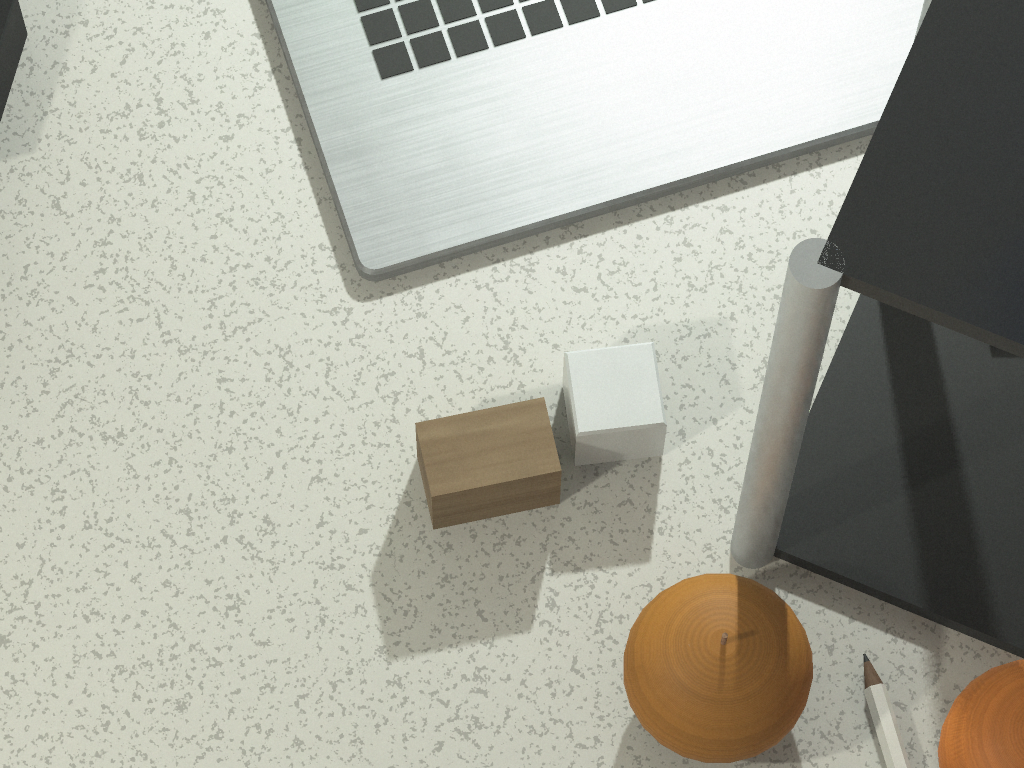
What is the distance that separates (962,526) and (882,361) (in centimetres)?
8.8

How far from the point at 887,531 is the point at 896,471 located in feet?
0.097

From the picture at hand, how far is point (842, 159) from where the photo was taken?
1610 mm

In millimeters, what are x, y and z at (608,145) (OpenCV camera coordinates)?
(46, -114, 1599)

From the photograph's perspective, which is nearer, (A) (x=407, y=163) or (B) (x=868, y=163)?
(B) (x=868, y=163)

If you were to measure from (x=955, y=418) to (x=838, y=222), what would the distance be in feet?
1.080

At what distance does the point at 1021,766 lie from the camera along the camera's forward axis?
56.03 inches

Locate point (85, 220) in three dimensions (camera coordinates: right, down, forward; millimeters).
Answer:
(-203, -78, 1596)

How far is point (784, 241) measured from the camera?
159.4 cm

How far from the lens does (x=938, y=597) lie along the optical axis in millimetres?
1517

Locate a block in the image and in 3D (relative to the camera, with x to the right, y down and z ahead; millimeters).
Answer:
(488,463), at (-11, 36, 1504)

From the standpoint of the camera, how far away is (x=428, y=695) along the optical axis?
59.47 inches

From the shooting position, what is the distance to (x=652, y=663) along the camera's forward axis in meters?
1.448

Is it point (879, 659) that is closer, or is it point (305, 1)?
point (879, 659)

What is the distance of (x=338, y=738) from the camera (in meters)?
1.503

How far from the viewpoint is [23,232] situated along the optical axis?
1593mm

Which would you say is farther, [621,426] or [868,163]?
[621,426]

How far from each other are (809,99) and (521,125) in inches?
5.48
